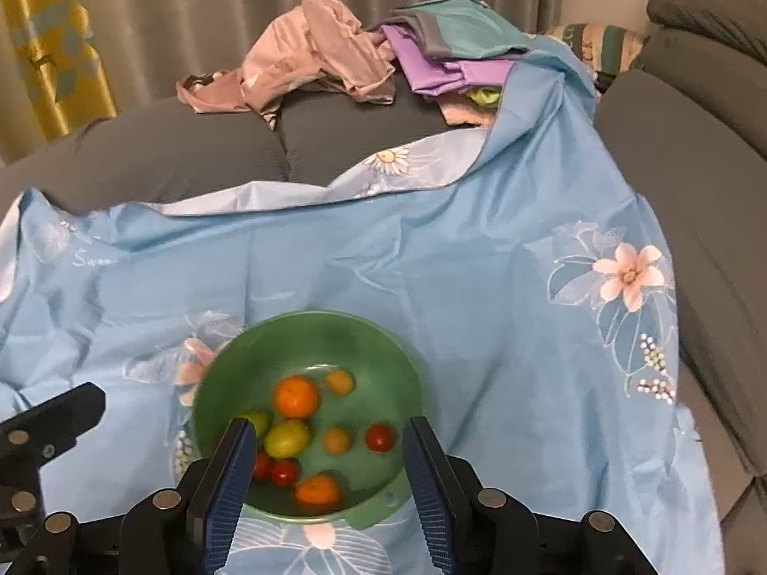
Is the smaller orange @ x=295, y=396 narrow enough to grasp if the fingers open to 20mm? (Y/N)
N.

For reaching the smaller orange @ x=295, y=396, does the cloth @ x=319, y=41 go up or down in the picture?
Down.

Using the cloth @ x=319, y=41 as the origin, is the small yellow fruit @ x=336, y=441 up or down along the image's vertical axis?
Down.

